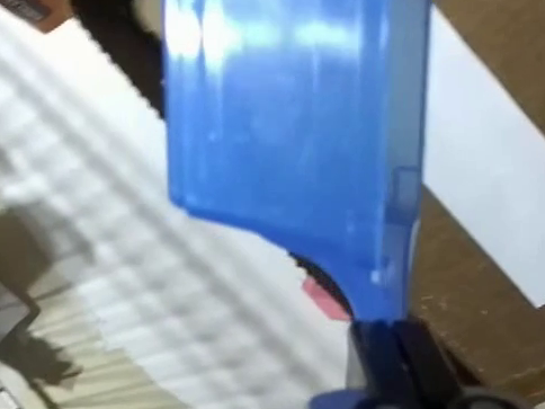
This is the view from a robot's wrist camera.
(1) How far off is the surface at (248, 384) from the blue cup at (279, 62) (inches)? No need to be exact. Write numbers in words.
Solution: twenty-four inches
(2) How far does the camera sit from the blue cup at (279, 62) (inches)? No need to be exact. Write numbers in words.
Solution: six inches
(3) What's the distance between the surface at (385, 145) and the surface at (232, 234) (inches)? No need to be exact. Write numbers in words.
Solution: twenty-four inches
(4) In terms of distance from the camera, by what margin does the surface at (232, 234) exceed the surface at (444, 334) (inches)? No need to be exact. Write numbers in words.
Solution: fourteen inches
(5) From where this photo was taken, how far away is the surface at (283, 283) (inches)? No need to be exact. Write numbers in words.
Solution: twenty-nine inches
